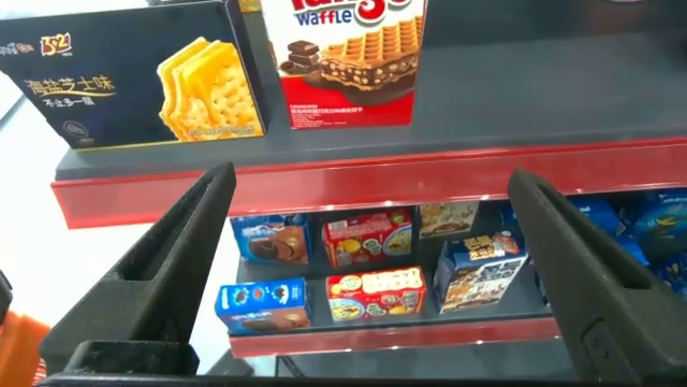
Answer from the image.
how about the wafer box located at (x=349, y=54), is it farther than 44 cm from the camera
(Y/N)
N
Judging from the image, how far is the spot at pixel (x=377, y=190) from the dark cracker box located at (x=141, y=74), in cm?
~17.8 cm
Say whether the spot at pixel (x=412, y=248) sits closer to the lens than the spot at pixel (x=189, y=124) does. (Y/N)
N
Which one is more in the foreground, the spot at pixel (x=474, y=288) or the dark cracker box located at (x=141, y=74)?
The dark cracker box located at (x=141, y=74)
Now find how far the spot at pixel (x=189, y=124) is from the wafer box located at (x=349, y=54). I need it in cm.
~12.6 cm
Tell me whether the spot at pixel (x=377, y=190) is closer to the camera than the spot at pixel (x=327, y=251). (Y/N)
Y
